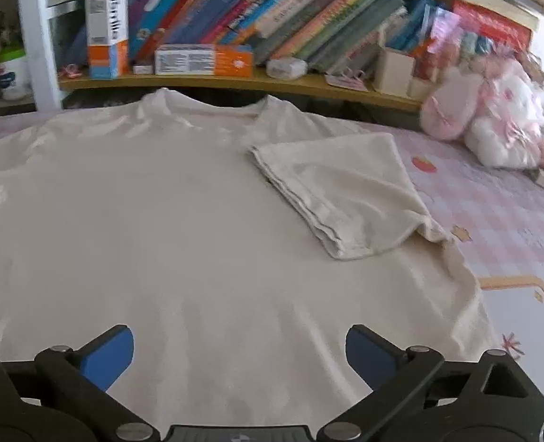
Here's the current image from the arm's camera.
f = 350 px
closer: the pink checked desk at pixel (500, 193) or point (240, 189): Point (240, 189)
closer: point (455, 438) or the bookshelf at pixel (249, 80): Point (455, 438)
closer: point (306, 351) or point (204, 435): Point (204, 435)
